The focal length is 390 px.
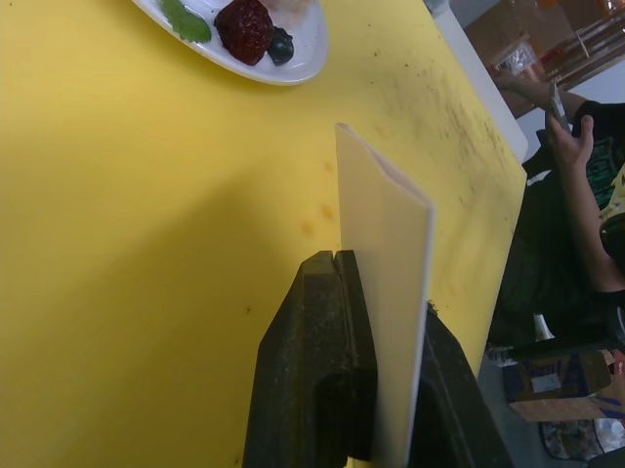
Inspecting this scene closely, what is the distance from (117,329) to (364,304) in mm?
55

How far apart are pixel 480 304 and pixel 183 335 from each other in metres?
0.181

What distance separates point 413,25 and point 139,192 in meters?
0.321

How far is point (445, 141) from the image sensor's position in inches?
11.03

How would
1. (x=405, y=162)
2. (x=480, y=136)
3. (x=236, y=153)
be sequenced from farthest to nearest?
(x=480, y=136) → (x=405, y=162) → (x=236, y=153)

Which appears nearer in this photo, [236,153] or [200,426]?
[200,426]

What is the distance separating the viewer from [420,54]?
1.038 ft

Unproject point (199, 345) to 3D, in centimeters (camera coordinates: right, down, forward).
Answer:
(-2.8, 2.8, 9.5)

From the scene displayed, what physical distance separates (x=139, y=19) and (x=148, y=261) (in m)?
0.080

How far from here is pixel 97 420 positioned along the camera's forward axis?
0.075 m

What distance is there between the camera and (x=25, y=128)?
85 mm

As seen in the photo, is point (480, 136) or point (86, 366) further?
point (480, 136)

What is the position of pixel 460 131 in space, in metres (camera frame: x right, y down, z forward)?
(0.120, -0.085, 0.314)

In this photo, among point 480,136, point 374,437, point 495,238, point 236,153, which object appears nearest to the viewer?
point 374,437

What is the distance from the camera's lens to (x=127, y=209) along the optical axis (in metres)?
0.095

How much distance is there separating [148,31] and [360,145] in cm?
9.1

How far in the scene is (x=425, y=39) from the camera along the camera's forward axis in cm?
34.2

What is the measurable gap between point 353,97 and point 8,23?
0.488 feet

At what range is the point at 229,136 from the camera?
0.420 ft

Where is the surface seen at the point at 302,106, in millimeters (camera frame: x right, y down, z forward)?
(-5, -56, 166)

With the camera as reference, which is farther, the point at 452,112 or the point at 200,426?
the point at 452,112

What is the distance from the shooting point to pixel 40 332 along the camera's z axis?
0.074 meters

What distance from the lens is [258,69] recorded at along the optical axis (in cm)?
13.5
